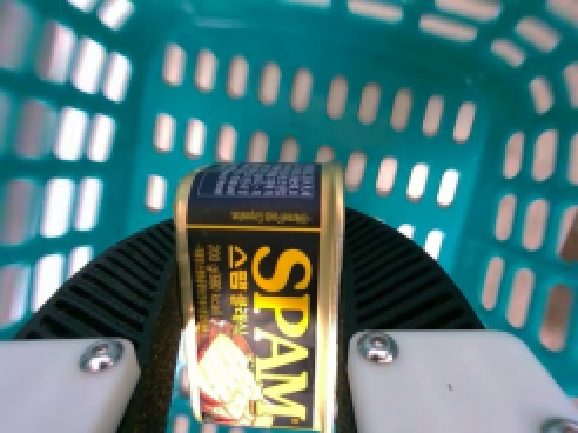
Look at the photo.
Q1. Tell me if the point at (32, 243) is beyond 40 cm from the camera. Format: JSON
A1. {"result": false}

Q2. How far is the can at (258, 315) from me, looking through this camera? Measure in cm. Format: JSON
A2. {"result_cm": 10.7}

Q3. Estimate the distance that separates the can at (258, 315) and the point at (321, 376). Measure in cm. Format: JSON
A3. {"result_cm": 2.9}

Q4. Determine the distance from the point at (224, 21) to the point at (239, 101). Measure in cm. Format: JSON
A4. {"result_cm": 4.2}

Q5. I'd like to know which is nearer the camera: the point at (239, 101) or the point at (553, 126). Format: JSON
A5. {"result": "point at (553, 126)"}

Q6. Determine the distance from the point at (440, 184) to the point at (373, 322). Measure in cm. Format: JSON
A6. {"result_cm": 14.7}

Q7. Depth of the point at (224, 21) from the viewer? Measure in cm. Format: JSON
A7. {"result_cm": 18.9}

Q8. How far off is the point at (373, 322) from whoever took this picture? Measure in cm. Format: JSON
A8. {"result_cm": 8.1}

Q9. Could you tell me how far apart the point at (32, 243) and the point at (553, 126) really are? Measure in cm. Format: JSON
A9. {"result_cm": 23.9}

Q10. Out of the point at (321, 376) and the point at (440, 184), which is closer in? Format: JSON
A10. {"result": "point at (321, 376)"}

